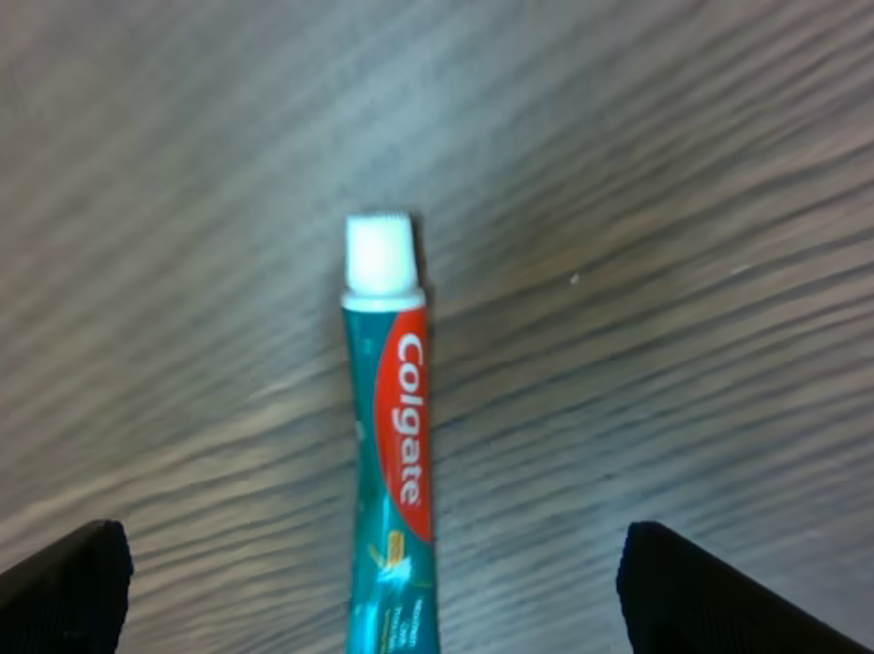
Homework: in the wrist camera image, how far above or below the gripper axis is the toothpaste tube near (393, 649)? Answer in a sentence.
You need 9.0 cm down.
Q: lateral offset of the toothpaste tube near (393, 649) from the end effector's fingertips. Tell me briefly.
Estimate: 0.8 cm to the right.
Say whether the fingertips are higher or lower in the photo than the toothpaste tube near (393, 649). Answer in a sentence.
In the photo, the fingertips appear higher than the toothpaste tube near (393, 649).
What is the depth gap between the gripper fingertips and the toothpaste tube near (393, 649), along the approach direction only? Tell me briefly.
About 5.5 cm along the axis.
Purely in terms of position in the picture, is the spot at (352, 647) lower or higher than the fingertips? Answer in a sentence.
In the picture, the spot at (352, 647) appears lower than the fingertips.
